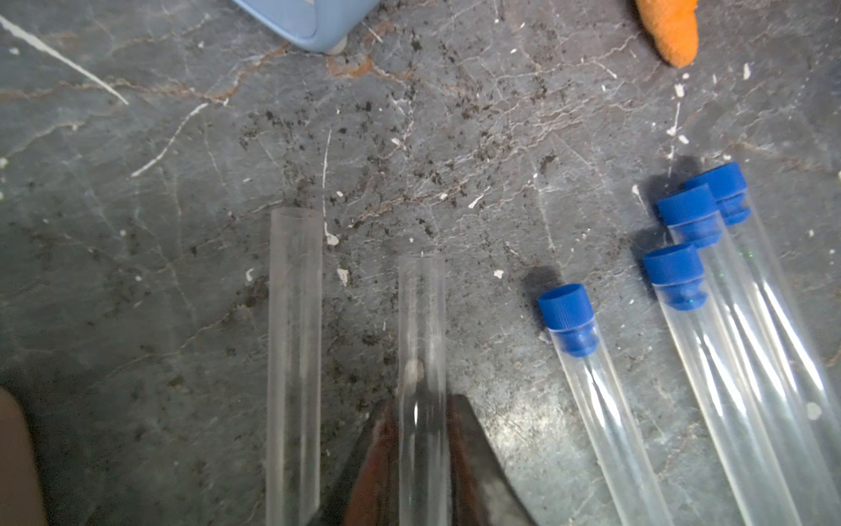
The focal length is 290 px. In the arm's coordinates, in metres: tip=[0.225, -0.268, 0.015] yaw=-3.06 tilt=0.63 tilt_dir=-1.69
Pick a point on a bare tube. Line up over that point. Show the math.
Bare tube: at (422, 382)
Where the gripper would land: (419, 413)
Offset right in the picture ≈ 0.001 m
Offset up in the picture ≈ 0.010 m
Picture right, in the arm's axes = (cos(yaw), sin(yaw)) = (cos(-3.06), sin(-3.06)) = (-0.997, -0.082)
Picture up, in the arm's axes = (-sin(yaw), cos(yaw)) = (0.082, -0.997)
Move = offset right · picture right + offset up · picture up = 0.001 · (-0.997, -0.082) + 0.010 · (0.082, -0.997) = (0.000, -0.010) m
Target = tip + move = (0.225, -0.268) + (0.000, -0.010) = (0.225, -0.278) m
Length of the move = √(0.000² + (-0.010)²) = 0.010 m
Lined up before the move (within 0.02 m)? 0.010 < 0.02, so yes
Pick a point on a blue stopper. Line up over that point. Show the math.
Blue stopper: at (725, 181)
Where the gripper would land: (419, 413)
Offset right in the picture ≈ 0.113 m
Offset up in the picture ≈ 0.076 m
Picture right, in the arm's axes = (cos(yaw), sin(yaw)) = (cos(-3.06), sin(-3.06)) = (-0.997, -0.082)
Picture up, in the arm's axes = (-sin(yaw), cos(yaw)) = (0.082, -0.997)
Move = offset right · picture right + offset up · picture up = 0.113 · (-0.997, -0.082) + 0.076 · (0.082, -0.997) = (-0.106, -0.085) m
Target = tip + move = (0.225, -0.268) + (-0.106, -0.085) = (0.119, -0.353) m
Length of the move = √((-0.106)² + (-0.085)²) = 0.136 m
Lined up before the move (within 0.02 m)? 0.136 ≥ 0.02, so no
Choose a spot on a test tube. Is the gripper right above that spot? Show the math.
Test tube: at (565, 303)
Where the gripper would land: (419, 413)
Offset right in the picture ≈ 0.046 m
Offset up in the picture ≈ 0.034 m
Picture right, in the arm's axes = (cos(yaw), sin(yaw)) = (cos(-3.06), sin(-3.06)) = (-0.997, -0.082)
Picture up, in the arm's axes = (-sin(yaw), cos(yaw)) = (0.082, -0.997)
Move = offset right · picture right + offset up · picture up = 0.046 · (-0.997, -0.082) + 0.034 · (0.082, -0.997) = (-0.043, -0.038) m
Target = tip + move = (0.225, -0.268) + (-0.043, -0.038) = (0.182, -0.306) m
Length of the move = √((-0.043)² + (-0.038)²) = 0.057 m
Lined up (within 0.02 m)? 0.057 ≥ 0.02, so no
